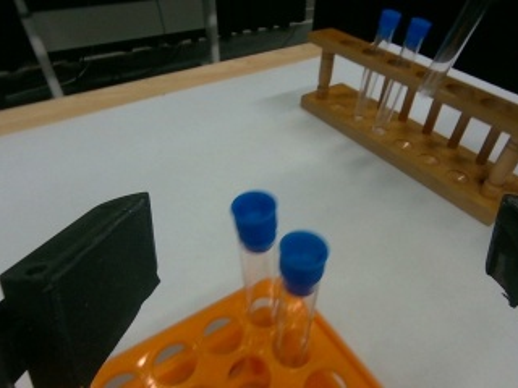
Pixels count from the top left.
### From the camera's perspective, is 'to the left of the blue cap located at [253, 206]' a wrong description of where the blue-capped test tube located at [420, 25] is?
yes

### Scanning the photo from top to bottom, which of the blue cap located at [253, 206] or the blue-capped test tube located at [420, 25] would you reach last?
the blue cap

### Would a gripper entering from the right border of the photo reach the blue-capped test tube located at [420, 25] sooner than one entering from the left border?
yes

